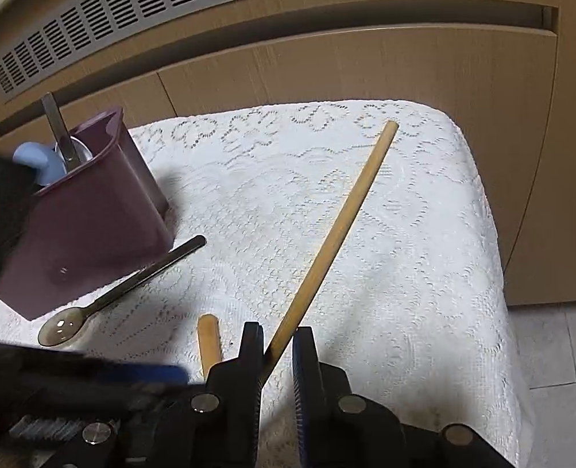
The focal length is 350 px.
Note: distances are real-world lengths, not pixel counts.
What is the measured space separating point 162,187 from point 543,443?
77.2 cm

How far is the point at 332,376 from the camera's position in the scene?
94 millimetres

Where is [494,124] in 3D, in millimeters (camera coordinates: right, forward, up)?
(230, 332, 122)

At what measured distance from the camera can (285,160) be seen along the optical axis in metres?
0.321

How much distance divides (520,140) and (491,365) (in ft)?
0.981

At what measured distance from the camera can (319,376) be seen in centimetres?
9.2

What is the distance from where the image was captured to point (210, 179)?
13.03 inches

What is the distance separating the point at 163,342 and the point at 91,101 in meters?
0.361

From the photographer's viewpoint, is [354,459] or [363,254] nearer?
[354,459]

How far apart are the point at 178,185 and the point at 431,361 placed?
0.275 meters

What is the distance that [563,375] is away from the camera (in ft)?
1.732

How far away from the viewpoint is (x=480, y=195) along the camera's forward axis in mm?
254

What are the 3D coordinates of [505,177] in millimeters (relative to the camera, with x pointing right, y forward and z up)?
(273, 381, 72)

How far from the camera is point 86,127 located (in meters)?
0.249

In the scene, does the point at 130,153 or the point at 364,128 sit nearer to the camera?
the point at 130,153

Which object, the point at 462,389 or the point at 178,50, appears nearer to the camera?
the point at 462,389

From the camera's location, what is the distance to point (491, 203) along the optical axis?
41.7 cm

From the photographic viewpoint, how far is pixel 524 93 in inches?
11.59

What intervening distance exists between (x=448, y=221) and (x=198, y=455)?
22.0cm

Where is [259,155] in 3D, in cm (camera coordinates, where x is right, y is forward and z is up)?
(-2.7, 33.5, 7.5)

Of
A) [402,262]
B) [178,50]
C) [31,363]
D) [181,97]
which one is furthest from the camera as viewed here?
[181,97]

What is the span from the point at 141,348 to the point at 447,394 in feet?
0.635

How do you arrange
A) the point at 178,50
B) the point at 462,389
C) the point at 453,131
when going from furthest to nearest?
the point at 178,50 → the point at 453,131 → the point at 462,389
